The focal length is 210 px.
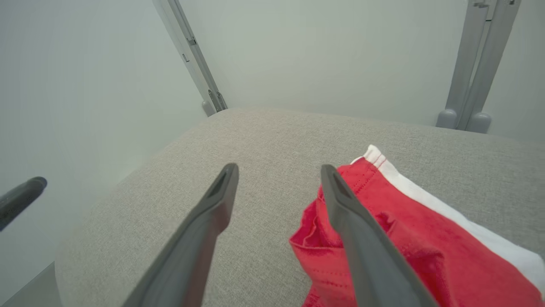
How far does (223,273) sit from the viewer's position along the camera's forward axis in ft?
0.725

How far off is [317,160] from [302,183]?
4.9cm

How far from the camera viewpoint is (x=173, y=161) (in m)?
0.434

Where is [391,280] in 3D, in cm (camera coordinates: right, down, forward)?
(3.2, 3.4, 5.5)

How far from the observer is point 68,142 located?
657 mm

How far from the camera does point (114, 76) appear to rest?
0.732 metres

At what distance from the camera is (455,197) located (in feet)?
0.690

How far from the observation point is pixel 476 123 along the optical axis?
498 millimetres

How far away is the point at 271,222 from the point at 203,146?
0.255 m

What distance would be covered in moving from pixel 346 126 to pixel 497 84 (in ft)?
1.247

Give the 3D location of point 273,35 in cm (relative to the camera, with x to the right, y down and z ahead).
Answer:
(0.3, -39.7, 70.2)

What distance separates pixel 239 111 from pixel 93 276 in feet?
1.388

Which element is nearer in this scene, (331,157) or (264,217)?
(264,217)

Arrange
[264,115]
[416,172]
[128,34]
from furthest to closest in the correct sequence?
[128,34], [264,115], [416,172]

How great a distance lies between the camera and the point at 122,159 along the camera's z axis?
799 millimetres

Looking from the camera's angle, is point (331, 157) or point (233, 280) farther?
point (331, 157)

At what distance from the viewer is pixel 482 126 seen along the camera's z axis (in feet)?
1.617
